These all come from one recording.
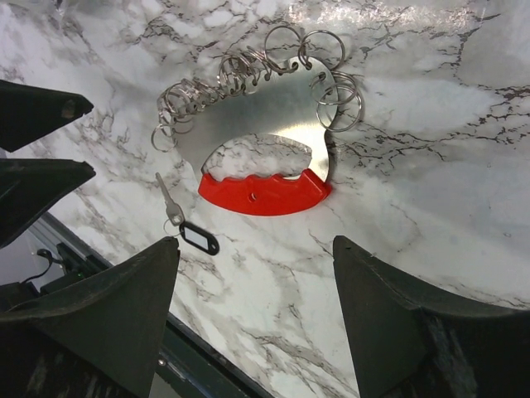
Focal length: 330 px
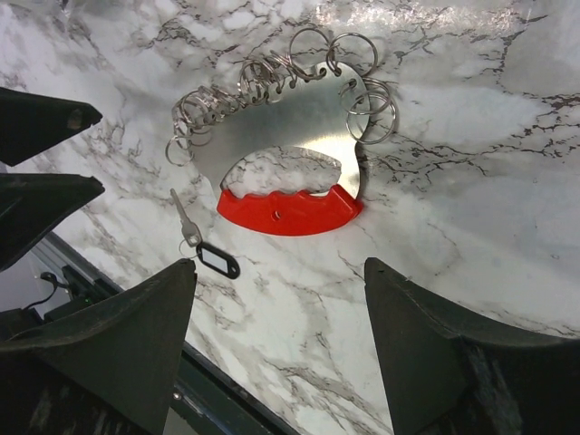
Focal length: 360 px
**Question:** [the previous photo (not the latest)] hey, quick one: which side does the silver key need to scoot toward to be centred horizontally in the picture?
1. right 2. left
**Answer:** 1

